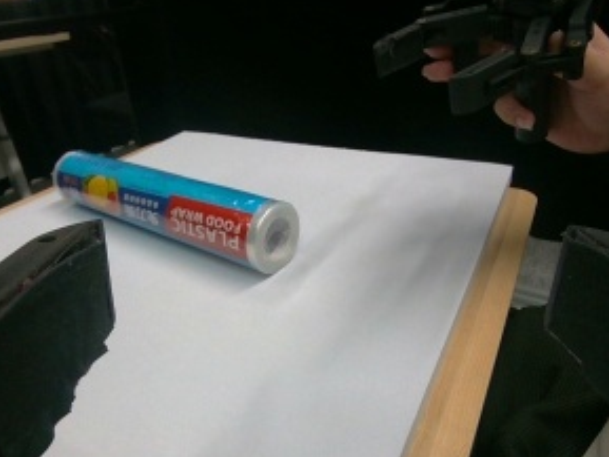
Compare the depth of point (591, 346) and point (226, 201). Which is farther? Reply in plain English. Answer: Out of point (591, 346) and point (226, 201), the one further from the camera is point (226, 201).
Compare the depth of point (51, 411) and the roll at (165, 211). Which is farther? Reply in plain English. Answer: Out of point (51, 411) and the roll at (165, 211), the one further from the camera is the roll at (165, 211).
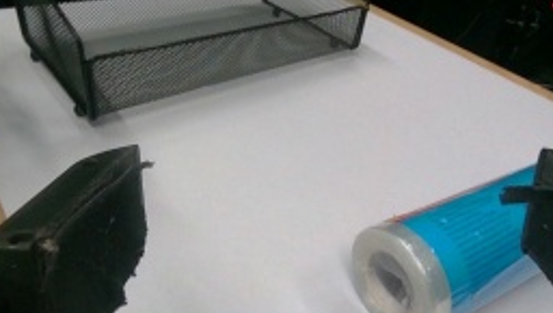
Compare the depth of point (381, 96) and the roll at (478, 242). Which is farther? Reply in plain English. Answer: Out of point (381, 96) and the roll at (478, 242), the one further from the camera is point (381, 96).
Compare the depth of point (78, 59) and point (402, 141). Which is farther? Reply in plain English. Answer: Out of point (78, 59) and point (402, 141), the one further from the camera is point (402, 141).
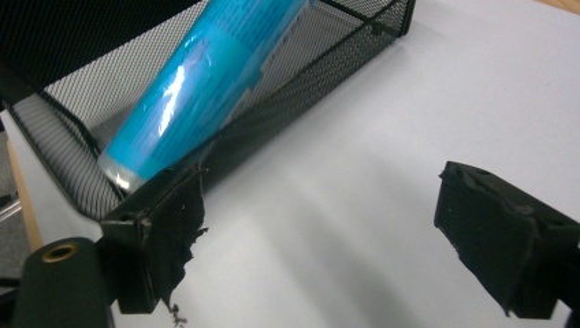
Compare the depth of the glossy blue cylinder at (205, 82) and point (454, 146). Which is farther? Reply in plain English. Answer: Out of the glossy blue cylinder at (205, 82) and point (454, 146), the one further from the camera is point (454, 146).
Compare the depth of point (330, 309) and point (489, 111). Which is farther? Reply in plain English. Answer: Out of point (330, 309) and point (489, 111), the one further from the camera is point (489, 111).
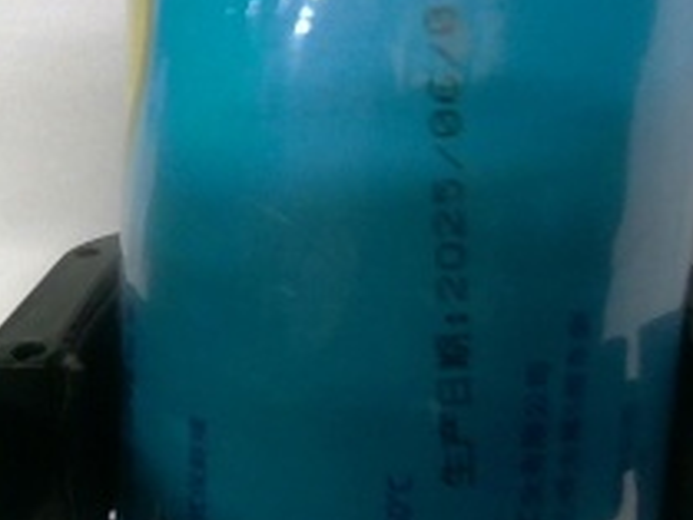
Compare the depth of point (243, 256) and point (111, 117). Which is farther? Reply in plain English. Answer: Out of point (243, 256) and point (111, 117), the one further from the camera is point (111, 117).
